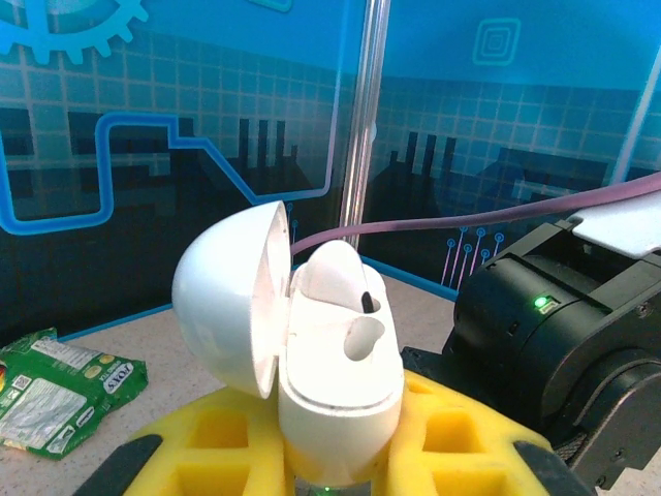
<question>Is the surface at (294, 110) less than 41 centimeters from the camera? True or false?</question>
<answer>False.</answer>
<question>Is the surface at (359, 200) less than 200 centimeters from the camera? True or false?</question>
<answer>True.</answer>
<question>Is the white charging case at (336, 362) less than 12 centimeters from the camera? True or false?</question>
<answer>True.</answer>
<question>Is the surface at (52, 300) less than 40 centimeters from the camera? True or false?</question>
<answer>False.</answer>
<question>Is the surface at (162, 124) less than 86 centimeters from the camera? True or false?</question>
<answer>True.</answer>
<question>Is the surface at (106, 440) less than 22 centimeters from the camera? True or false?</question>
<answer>False.</answer>
